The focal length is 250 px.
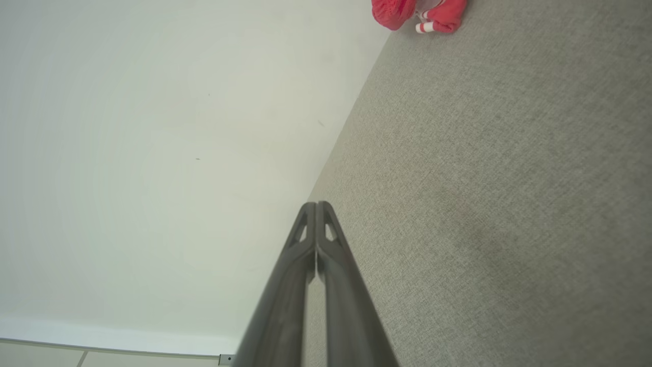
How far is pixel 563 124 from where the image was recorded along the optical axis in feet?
0.405

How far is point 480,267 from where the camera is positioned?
143 mm

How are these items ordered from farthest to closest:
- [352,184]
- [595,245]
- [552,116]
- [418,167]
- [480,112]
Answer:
[352,184] → [418,167] → [480,112] → [552,116] → [595,245]

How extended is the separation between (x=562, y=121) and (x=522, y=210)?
0.049m

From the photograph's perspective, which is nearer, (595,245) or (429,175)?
(595,245)

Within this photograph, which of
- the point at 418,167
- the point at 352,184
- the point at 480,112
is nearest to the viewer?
the point at 480,112

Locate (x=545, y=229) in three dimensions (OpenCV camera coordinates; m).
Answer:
(0.107, 0.013, 0.119)

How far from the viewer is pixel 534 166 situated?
0.429 ft

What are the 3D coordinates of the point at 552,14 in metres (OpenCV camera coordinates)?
(0.136, -0.113, 0.142)

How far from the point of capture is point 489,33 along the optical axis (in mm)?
183

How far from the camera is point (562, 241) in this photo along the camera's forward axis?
0.112 metres

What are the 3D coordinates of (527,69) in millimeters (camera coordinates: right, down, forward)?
(123, -81, 148)

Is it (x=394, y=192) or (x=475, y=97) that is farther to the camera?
(x=394, y=192)

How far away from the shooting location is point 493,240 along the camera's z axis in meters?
0.140

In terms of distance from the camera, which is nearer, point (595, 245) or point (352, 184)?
point (595, 245)

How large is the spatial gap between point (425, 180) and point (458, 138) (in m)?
0.039

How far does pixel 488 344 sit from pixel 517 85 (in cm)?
15.2

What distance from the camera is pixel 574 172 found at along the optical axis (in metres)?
0.114

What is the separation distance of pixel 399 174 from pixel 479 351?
0.151 m

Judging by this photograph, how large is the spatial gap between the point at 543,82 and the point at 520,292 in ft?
0.386

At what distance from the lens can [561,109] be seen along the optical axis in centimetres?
12.6

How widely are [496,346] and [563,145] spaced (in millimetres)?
107

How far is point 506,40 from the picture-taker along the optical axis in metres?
0.168
